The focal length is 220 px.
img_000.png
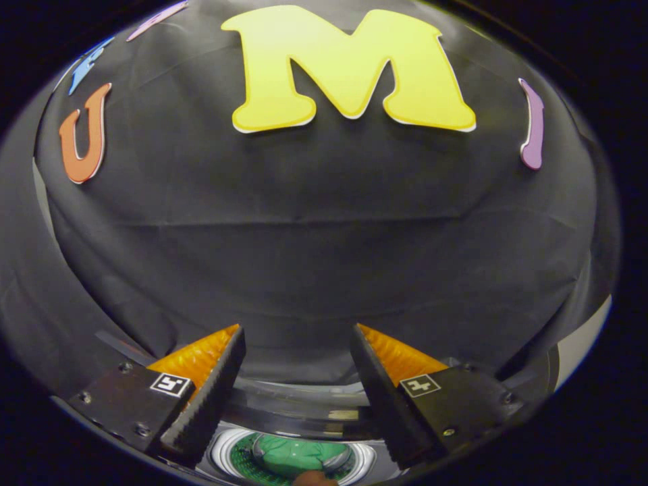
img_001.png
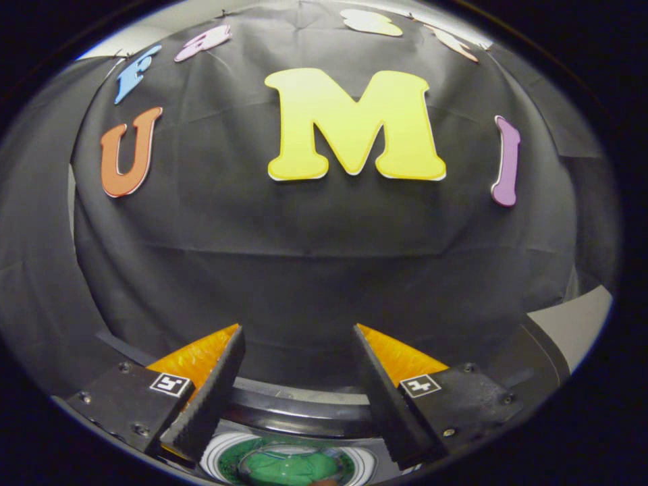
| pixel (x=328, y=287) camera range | 0.485 metres |
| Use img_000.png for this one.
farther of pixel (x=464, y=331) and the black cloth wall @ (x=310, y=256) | pixel (x=464, y=331) |
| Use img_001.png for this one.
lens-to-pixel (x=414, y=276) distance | 0.472 metres |
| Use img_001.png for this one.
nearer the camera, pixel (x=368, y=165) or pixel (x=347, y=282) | pixel (x=368, y=165) |
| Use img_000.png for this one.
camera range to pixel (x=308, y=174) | 0.315 metres |
